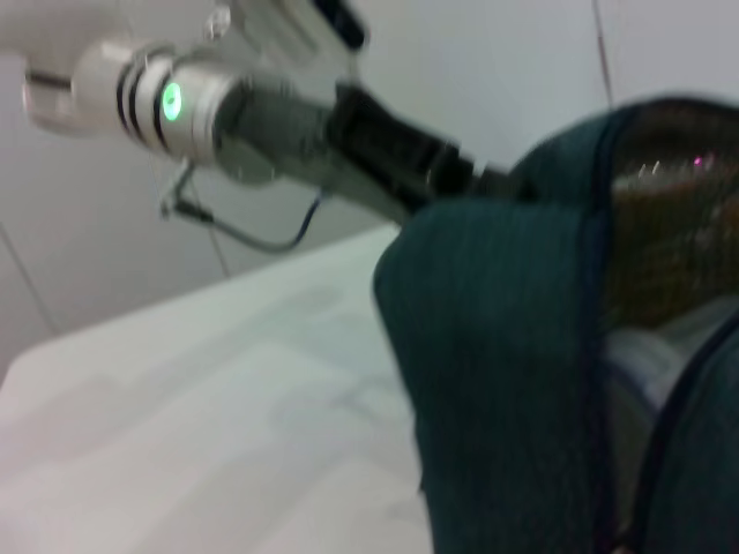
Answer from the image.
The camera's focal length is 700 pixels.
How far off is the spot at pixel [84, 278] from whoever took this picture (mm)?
Approx. 1362 mm
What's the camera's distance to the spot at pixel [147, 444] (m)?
Approx. 0.493 m
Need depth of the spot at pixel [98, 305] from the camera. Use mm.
Approx. 1388 mm
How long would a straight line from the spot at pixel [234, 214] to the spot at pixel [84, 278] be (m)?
Approx. 0.314 m
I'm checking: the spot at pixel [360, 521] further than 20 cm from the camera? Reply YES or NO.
YES
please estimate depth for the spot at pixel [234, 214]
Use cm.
Approx. 136.1 cm
